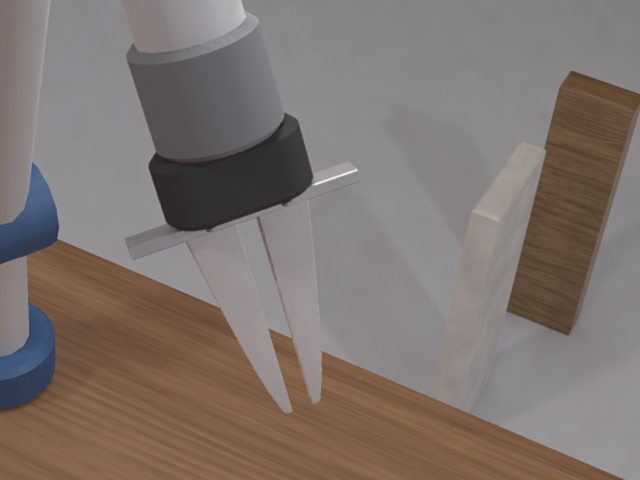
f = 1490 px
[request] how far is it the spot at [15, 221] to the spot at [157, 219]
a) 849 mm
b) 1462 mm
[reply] b
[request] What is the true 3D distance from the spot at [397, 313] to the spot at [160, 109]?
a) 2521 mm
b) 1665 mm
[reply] b
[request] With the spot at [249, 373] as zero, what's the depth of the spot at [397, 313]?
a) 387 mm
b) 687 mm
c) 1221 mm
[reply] c
